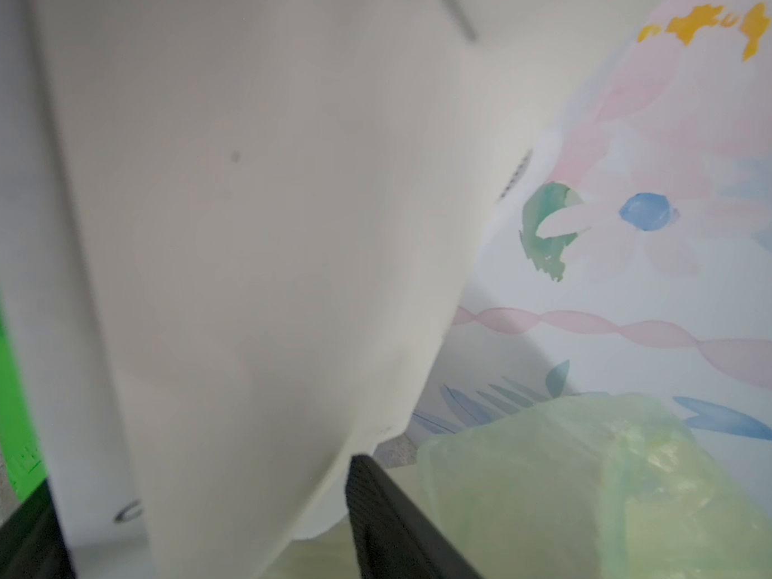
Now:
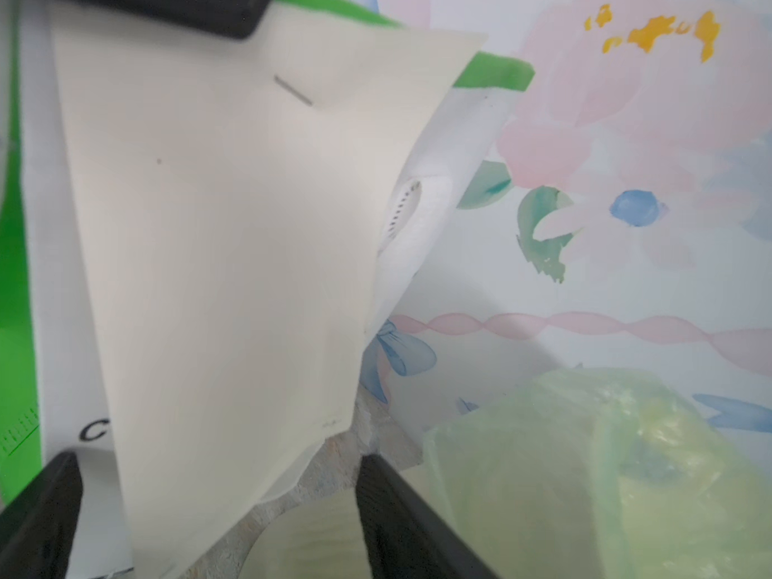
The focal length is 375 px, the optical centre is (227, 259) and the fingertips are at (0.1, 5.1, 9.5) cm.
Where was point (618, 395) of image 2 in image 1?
[626, 432]
